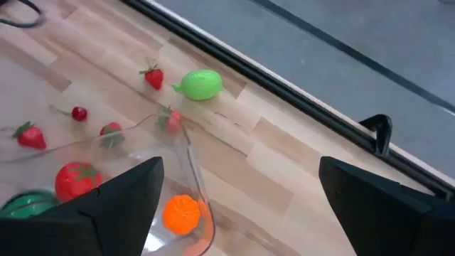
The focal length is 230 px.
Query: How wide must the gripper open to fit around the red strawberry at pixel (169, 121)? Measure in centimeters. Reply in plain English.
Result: Maybe 3.7 centimetres.
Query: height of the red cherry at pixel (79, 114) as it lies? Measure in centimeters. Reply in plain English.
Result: I'd say 2.0 centimetres.
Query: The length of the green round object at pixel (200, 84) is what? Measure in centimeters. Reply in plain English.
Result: Looks like 8.1 centimetres.
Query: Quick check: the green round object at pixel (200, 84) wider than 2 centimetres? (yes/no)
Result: yes
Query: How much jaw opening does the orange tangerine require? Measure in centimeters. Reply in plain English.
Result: Best guess: 5.0 centimetres.
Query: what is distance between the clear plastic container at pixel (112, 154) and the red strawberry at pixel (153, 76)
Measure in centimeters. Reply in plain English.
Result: Straight line: 14.2 centimetres.
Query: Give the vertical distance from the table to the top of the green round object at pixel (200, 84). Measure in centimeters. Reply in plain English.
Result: Its top is 4.4 centimetres up.
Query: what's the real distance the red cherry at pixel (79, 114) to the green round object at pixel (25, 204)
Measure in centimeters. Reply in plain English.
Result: It comes to 14.0 centimetres.
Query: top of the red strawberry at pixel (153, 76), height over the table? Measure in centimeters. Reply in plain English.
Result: Its top is 2.7 centimetres up.
